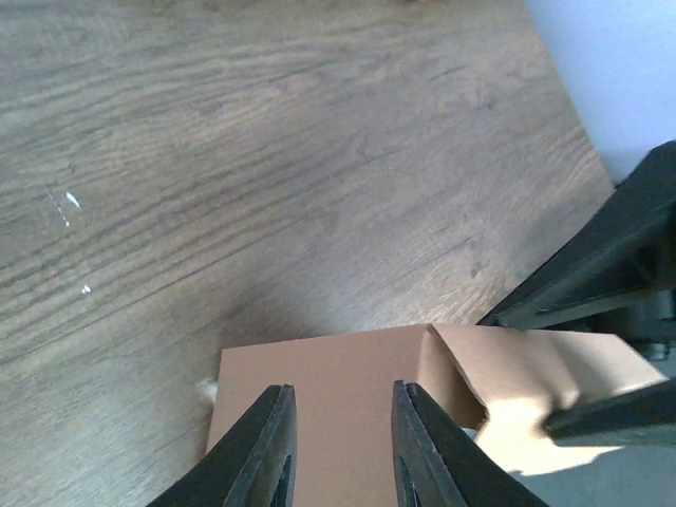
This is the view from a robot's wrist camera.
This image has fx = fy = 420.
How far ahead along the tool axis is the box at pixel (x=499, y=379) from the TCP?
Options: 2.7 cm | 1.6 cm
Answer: 2.7 cm
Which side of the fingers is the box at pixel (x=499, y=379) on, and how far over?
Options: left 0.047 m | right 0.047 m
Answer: right 0.047 m
